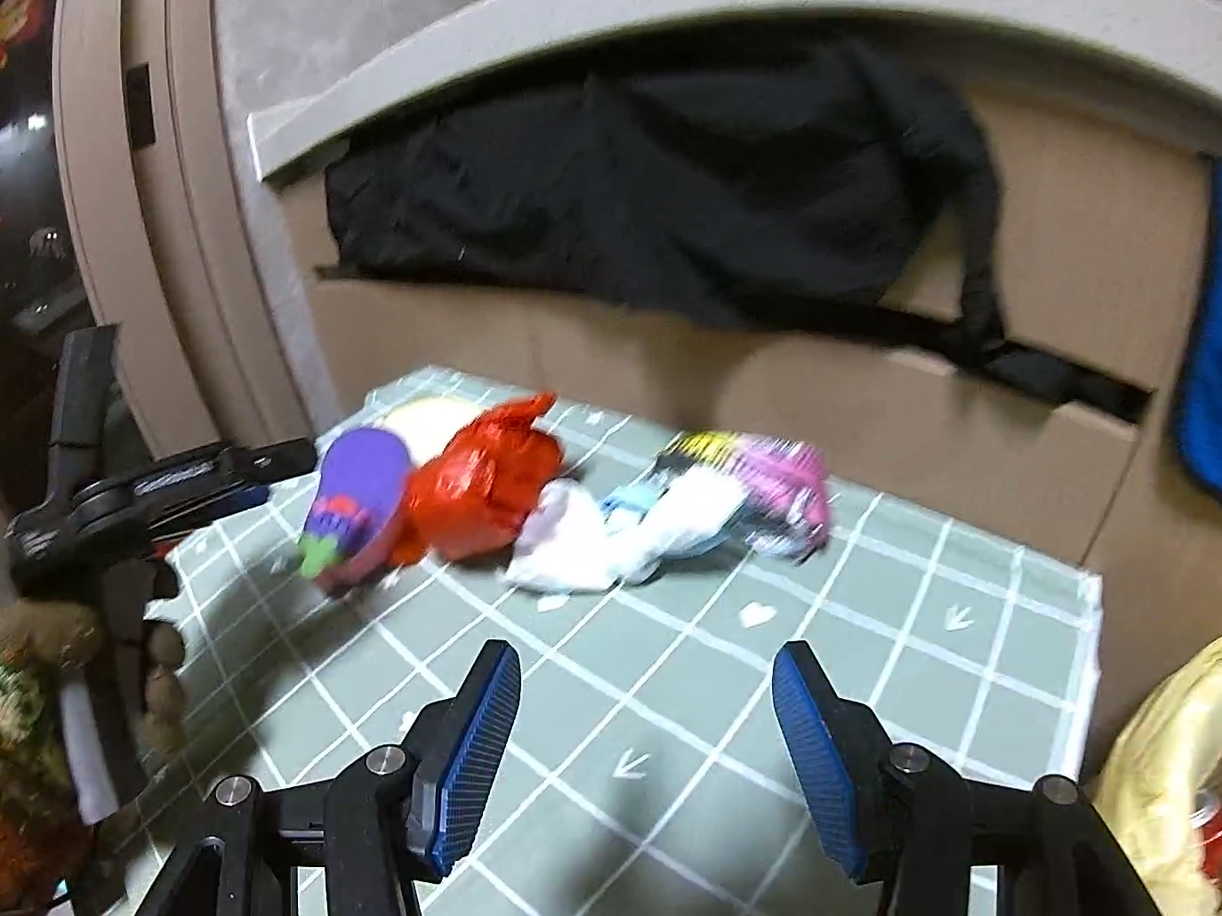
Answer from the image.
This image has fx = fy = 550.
**I need the width of the red bag.
A) 123 mm B) 58 mm**
B) 58 mm

**Find the distance between the black cloth and the camera.
A) 249 mm B) 534 mm**
A) 249 mm

**Range to the red bag?
A) 77 mm B) 261 mm C) 142 mm D) 480 mm**
B) 261 mm

